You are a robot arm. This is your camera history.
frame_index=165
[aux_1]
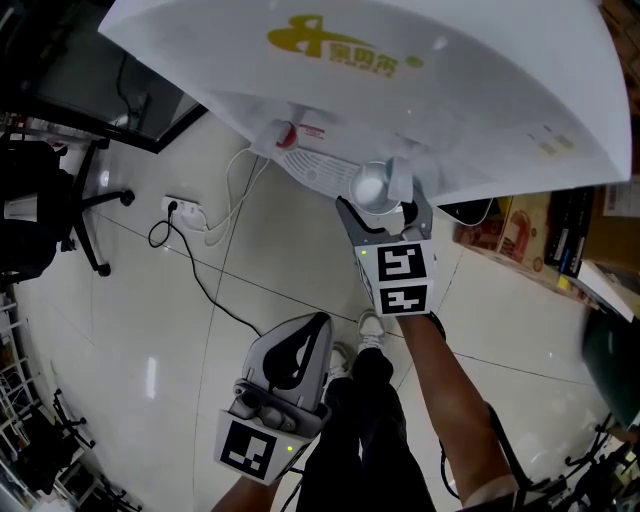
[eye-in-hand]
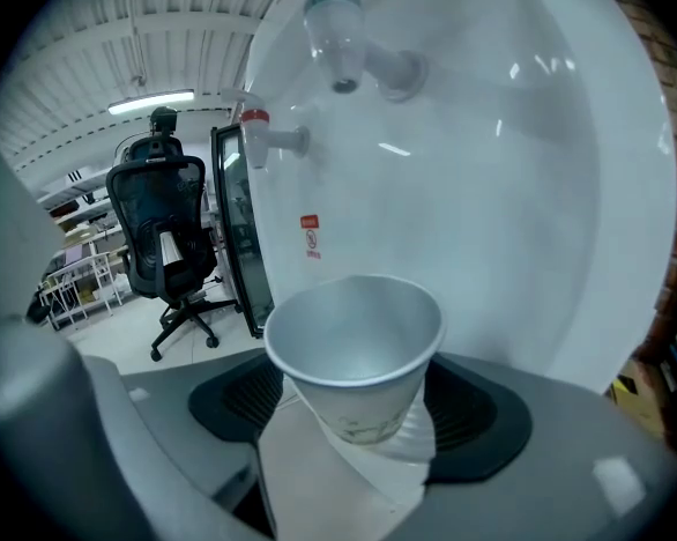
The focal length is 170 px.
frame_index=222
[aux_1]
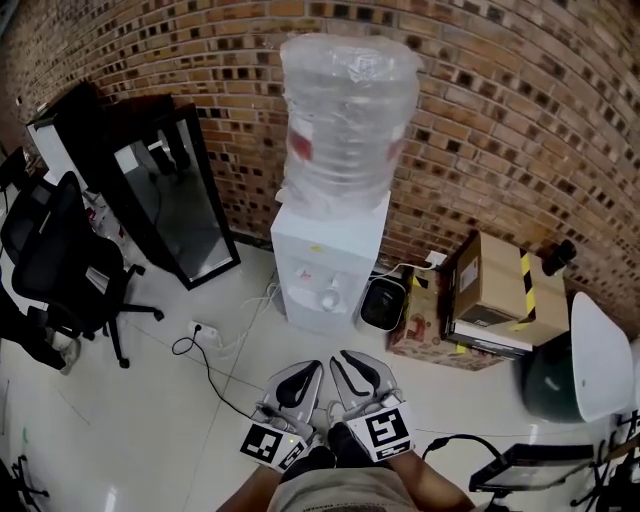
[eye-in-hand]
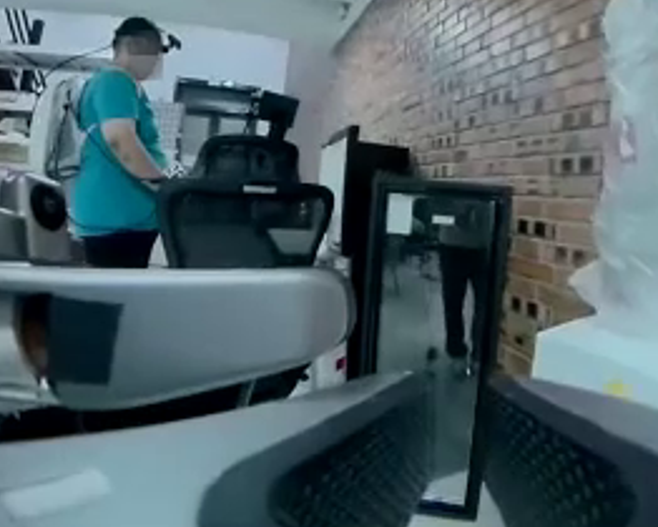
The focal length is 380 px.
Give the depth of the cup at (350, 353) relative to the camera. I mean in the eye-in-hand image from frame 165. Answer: 98 mm.
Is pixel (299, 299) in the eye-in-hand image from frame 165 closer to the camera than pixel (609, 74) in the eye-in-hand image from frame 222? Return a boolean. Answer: True
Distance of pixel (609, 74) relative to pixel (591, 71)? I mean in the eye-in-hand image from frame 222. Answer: 494 mm.
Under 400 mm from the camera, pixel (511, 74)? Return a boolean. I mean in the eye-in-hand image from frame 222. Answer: False
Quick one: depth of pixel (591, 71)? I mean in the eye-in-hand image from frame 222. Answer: 677 mm.
